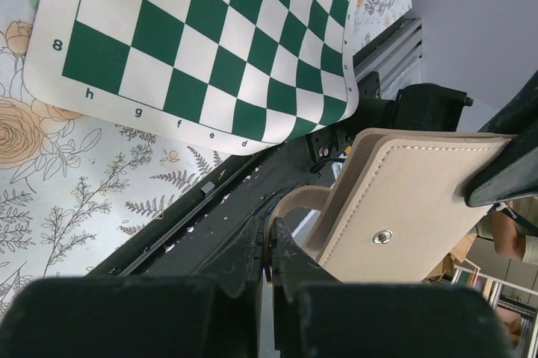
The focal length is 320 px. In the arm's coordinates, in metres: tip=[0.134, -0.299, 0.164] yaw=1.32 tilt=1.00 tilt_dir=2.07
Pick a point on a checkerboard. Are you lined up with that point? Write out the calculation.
Checkerboard: at (220, 74)
Where the gripper would land if it went straight down: (118, 172)
Offset right in the picture ≈ 0.102 m
Offset up in the picture ≈ 0.078 m
Picture right, in the arm's axes = (cos(yaw), sin(yaw)) = (cos(1.32), sin(1.32)) = (0.248, 0.969)
Picture up, in the arm's axes = (-sin(yaw), cos(yaw)) = (-0.969, 0.248)
Move = offset right × picture right + offset up × picture up = 0.102 × (0.248, 0.969) + 0.078 × (-0.969, 0.248) = (-0.050, 0.118) m
Goal = tip + move = (0.134, -0.299) + (-0.050, 0.118) = (0.084, -0.181) m
Distance to move = √((-0.050)² + 0.118²) = 0.128 m
Lined up (within 0.02 m)? 0.128 ≥ 0.02, so no
